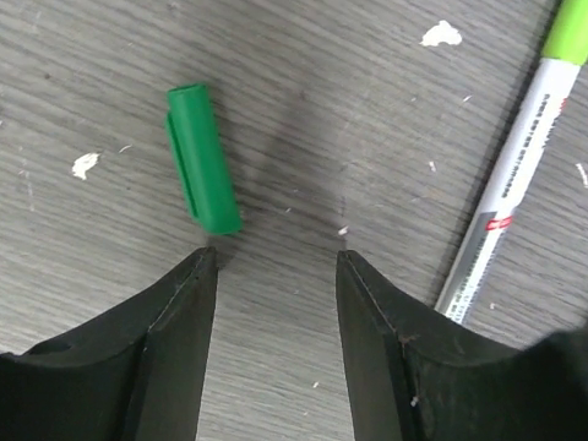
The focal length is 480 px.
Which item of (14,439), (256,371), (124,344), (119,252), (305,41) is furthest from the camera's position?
(256,371)

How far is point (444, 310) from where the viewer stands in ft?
0.515

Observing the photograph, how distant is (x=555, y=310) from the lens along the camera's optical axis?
170mm

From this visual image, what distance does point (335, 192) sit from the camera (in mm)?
146

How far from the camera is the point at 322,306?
0.531 ft

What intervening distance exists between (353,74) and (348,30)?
0.46 inches

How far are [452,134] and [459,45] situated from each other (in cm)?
2.5

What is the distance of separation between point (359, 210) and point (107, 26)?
0.088m

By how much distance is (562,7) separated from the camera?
125 mm

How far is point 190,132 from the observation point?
0.126 meters

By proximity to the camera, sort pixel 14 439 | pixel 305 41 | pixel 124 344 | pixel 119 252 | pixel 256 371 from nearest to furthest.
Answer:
pixel 14 439
pixel 124 344
pixel 305 41
pixel 119 252
pixel 256 371

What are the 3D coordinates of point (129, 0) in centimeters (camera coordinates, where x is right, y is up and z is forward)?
(-4.2, 5.7, 12.0)

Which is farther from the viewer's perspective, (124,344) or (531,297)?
(531,297)

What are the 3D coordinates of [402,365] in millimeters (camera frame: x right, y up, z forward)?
(16, -21, 72)

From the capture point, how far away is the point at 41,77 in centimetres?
12.6

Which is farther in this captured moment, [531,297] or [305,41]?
[531,297]

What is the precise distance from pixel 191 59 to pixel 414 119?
6.5cm

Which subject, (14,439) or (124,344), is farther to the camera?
(124,344)

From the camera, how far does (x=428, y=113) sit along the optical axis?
13.9 cm

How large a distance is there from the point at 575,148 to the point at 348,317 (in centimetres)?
8.9

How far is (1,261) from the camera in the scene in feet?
0.480

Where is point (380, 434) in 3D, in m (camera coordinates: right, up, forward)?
(0.015, -0.037, 0.086)

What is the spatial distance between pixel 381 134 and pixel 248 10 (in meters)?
0.051
